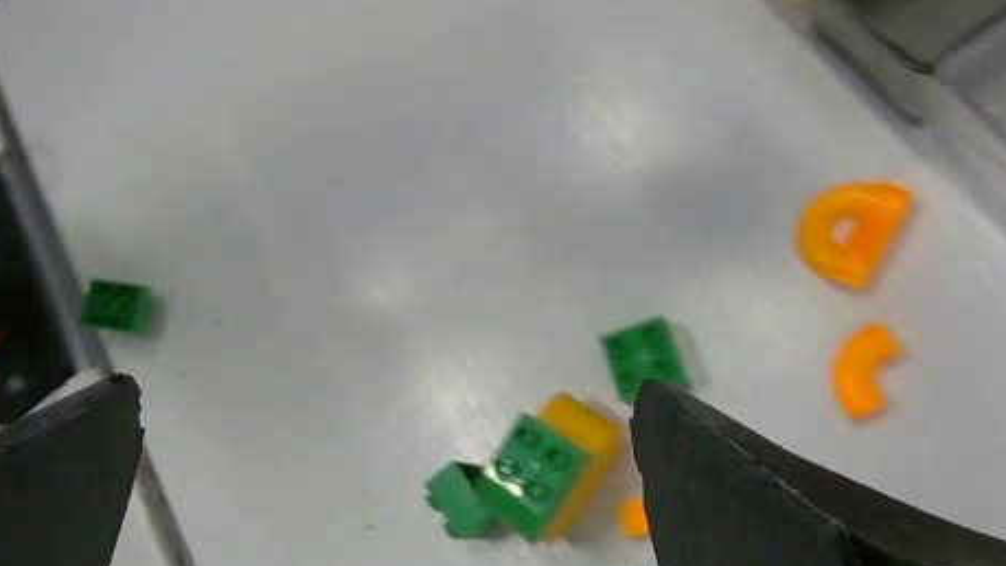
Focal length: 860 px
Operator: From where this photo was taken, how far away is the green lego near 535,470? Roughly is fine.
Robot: It's roughly 14 inches from the lens.
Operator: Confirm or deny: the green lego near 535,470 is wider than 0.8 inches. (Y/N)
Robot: Y
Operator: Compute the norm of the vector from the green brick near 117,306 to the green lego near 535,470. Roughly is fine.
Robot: I'd say 12 inches.
